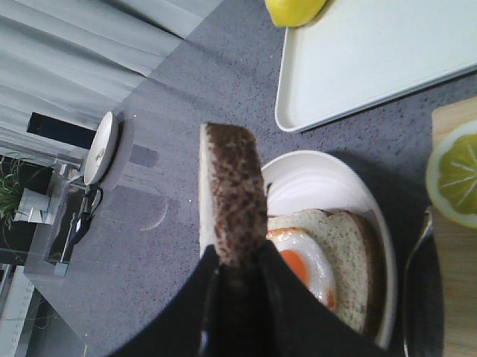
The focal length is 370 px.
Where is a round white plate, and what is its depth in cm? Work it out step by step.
Pixel: (103, 145)
Opposite edges: (89, 184), (113, 117)
Apparent size = sqrt((113 - 89)^2 + (184 - 117)^2) = 71 px
Physical size ≈ 19.0 cm
Distance from the camera = focal length * physical size / apparent size = 370 * 19.0 / 71 = 99.0 cm
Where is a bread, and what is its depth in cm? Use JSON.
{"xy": [343, 234], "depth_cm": 24.4}
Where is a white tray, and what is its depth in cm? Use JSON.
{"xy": [367, 52], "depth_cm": 31.1}
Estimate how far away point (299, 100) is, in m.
0.366
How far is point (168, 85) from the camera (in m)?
0.749
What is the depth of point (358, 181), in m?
0.237
